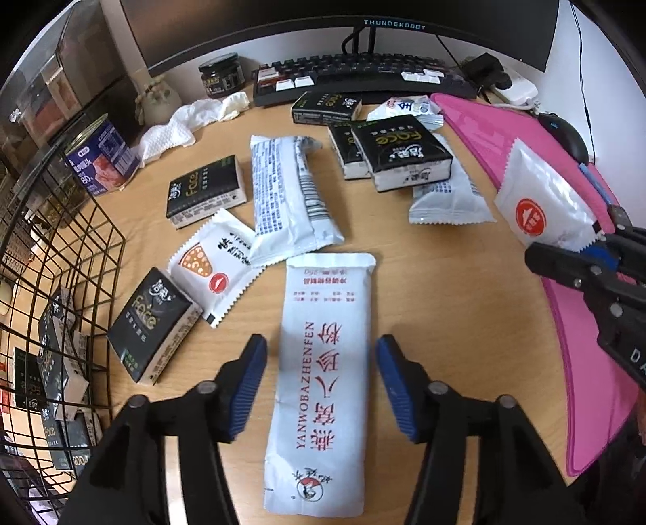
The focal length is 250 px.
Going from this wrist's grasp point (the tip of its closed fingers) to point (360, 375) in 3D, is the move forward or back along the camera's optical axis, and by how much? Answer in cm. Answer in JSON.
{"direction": "back", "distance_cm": 1.9}

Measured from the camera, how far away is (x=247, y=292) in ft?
0.478

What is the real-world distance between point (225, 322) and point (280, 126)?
203 millimetres

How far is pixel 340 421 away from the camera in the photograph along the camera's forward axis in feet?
0.332

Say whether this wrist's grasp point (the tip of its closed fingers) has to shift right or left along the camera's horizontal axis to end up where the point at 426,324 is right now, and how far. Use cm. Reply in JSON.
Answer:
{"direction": "right", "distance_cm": 6.0}

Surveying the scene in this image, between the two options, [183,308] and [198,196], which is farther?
[198,196]

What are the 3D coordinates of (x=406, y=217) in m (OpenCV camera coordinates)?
(0.060, -0.039, 0.159)

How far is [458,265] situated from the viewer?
14.1 centimetres

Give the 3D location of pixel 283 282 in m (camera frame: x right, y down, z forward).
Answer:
(-0.021, 0.004, 0.147)

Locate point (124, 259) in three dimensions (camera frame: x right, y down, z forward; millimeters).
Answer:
(-173, -14, 170)

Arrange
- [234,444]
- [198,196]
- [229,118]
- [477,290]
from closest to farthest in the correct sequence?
[234,444], [477,290], [198,196], [229,118]

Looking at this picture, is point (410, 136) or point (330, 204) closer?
point (410, 136)

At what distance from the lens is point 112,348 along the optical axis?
0.135 meters

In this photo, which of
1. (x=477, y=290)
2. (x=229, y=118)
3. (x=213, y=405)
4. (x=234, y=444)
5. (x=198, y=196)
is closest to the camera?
(x=213, y=405)

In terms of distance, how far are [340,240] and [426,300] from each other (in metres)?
0.062

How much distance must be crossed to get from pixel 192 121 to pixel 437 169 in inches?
11.70

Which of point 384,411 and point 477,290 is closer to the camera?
point 384,411

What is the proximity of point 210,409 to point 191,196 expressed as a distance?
151 millimetres

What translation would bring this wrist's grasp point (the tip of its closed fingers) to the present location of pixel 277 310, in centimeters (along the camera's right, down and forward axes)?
(-2.4, -1.5, 0.9)

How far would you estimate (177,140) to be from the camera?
0.223 meters

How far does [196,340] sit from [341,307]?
0.296 feet

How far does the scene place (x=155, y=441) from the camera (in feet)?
0.168

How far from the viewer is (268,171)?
0.152m

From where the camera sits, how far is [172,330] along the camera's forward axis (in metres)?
0.119

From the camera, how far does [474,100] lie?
0.798ft

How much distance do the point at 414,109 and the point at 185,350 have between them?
239mm

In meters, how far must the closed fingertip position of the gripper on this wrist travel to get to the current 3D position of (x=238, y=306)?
0.052
